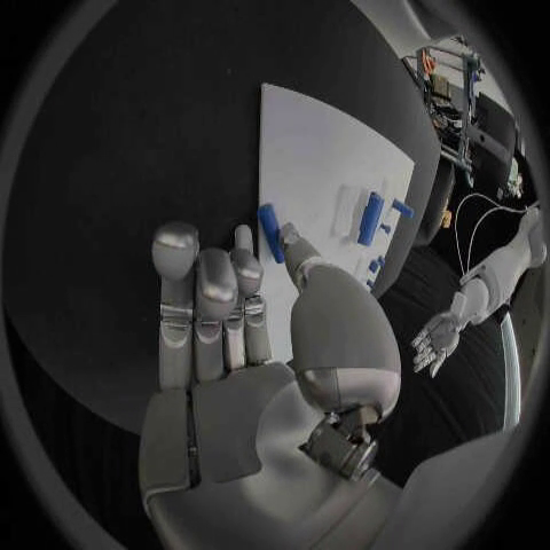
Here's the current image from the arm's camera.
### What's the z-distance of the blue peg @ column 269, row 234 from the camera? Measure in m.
0.134 m or so.

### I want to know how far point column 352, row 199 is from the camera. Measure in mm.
I'd estimate 178 mm.

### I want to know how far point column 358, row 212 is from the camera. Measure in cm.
About 19.8 cm from the camera.

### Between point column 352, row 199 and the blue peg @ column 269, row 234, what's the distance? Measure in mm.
They're about 128 mm apart.

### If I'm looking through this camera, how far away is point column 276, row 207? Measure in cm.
The depth is 13.7 cm.

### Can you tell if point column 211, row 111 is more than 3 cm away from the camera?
yes

